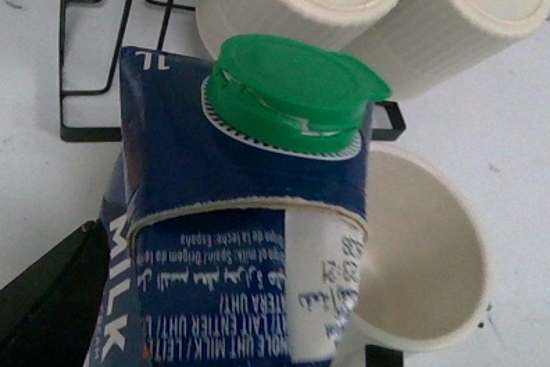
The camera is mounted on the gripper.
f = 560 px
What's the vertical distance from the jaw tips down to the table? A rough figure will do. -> The tips are 19 cm up.
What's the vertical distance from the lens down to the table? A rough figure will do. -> The camera is at 28 cm.
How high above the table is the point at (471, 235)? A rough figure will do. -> Its height is 9 cm.
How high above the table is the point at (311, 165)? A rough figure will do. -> Its height is 20 cm.
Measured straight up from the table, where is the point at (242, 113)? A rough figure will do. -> It's 20 cm up.
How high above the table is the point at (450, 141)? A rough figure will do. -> Its height is 0 cm.
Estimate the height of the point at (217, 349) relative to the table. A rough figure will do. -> It's 20 cm up.
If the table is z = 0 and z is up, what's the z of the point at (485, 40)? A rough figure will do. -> Its height is 14 cm.
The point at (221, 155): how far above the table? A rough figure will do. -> Its height is 20 cm.
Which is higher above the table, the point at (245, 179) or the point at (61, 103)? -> The point at (245, 179) is higher.
